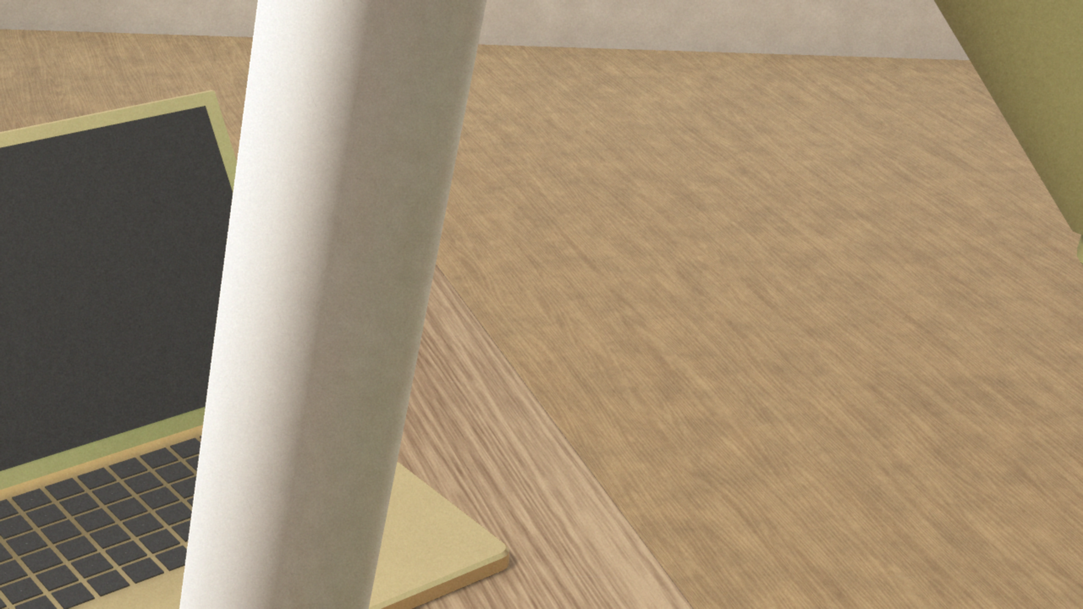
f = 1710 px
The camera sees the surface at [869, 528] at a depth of 2240 mm.
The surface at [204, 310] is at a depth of 1025 mm.
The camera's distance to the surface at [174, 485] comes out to 951 mm.
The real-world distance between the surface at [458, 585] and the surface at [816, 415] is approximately 1674 mm.
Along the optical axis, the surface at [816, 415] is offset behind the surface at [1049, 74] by 2170 mm.
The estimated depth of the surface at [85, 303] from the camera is 987 mm.
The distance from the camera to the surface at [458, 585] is 890 mm.
